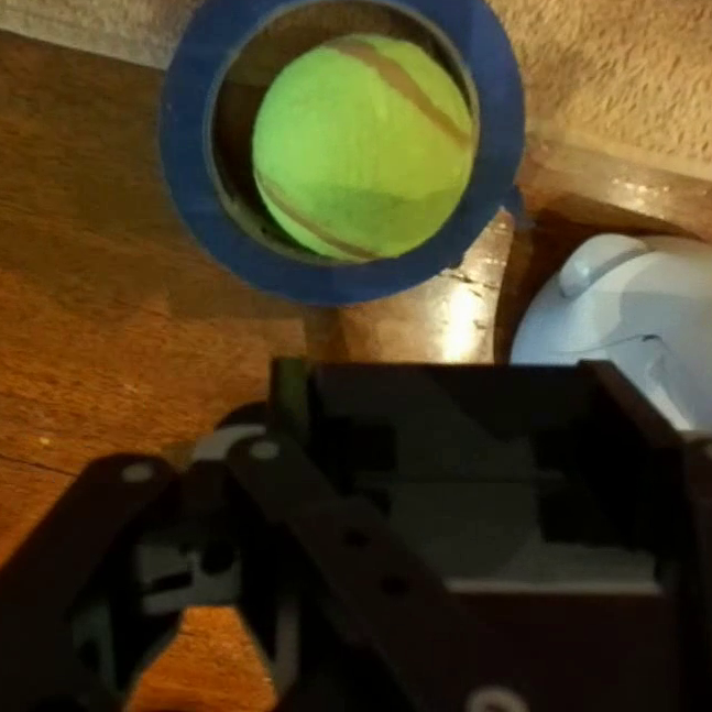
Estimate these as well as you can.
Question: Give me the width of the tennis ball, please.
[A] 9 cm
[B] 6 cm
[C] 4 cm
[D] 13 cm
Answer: [B] 6 cm

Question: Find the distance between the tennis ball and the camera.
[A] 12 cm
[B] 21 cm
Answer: [B] 21 cm

